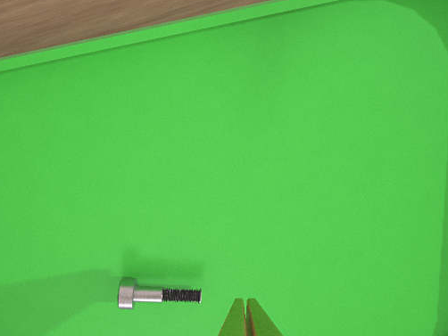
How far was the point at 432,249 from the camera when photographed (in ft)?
0.500

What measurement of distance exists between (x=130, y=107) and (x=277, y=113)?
0.047m

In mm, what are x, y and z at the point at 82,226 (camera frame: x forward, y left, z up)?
(141, 51, -21)

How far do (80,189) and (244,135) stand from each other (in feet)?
0.193

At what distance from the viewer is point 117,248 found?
0.478 ft

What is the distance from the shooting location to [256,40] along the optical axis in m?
0.117

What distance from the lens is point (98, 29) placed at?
11.7 cm

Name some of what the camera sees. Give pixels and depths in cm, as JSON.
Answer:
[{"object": "bolt", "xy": [152, 294], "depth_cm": 14.5}, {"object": "tray", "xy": [221, 191], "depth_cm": 13.8}]

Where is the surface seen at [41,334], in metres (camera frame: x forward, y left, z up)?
(0.162, 0.076, -0.069)

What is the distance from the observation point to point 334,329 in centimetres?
16.8

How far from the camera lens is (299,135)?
130 mm

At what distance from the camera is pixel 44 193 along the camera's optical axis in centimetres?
13.5

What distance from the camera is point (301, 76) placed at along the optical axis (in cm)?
12.2

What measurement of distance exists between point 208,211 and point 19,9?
0.086 meters
